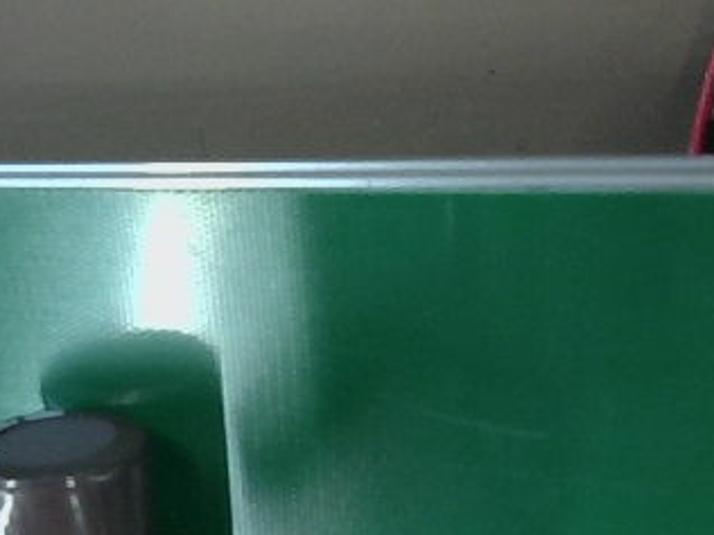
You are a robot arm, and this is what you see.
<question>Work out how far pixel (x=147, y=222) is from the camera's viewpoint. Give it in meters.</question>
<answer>0.161 meters, roughly.</answer>
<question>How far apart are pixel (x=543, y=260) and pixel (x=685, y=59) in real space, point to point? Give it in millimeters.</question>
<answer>That's roughly 75 millimeters.</answer>
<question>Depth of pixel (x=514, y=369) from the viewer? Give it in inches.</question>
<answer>6.1 inches from the camera.</answer>
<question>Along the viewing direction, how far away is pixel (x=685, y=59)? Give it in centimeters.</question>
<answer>The camera is 20.4 centimeters from pixel (x=685, y=59).</answer>
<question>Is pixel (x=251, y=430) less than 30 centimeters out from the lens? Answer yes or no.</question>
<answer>Yes.</answer>
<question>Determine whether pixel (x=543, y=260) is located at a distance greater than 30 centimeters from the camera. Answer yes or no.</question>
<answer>No.</answer>
